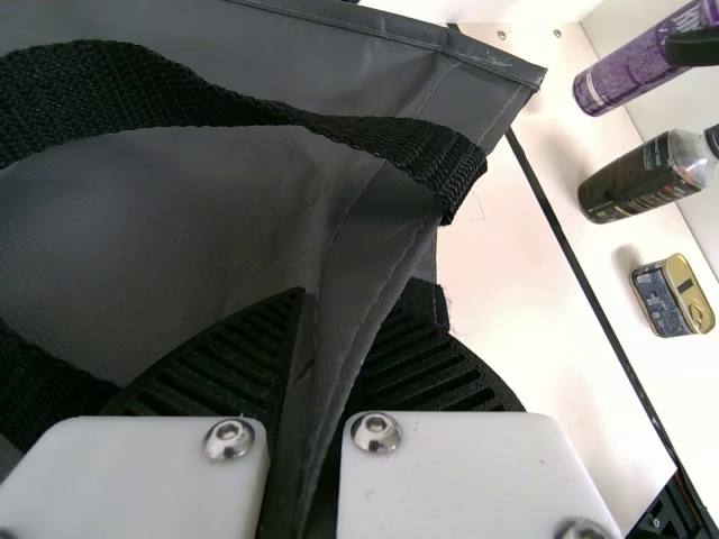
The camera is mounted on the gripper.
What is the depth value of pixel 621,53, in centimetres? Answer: Roughly 49.1 cm.
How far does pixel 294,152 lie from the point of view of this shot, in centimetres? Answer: It's roughly 23.3 cm from the lens.
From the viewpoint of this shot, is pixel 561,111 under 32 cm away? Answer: no
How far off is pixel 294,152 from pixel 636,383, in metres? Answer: Close to 0.495 m.
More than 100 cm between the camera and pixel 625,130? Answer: no
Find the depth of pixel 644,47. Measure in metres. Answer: 0.468 m.
